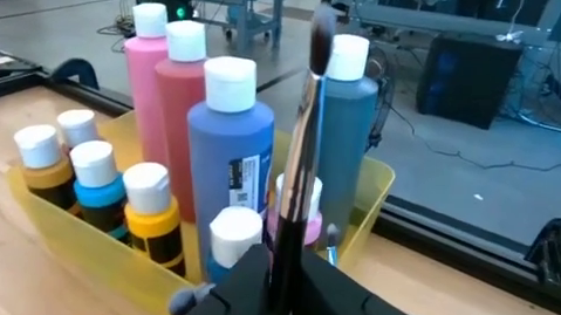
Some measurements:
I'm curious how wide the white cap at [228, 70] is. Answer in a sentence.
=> I'd say 0.026 m.
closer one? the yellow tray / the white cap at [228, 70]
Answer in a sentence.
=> The white cap is nearer.
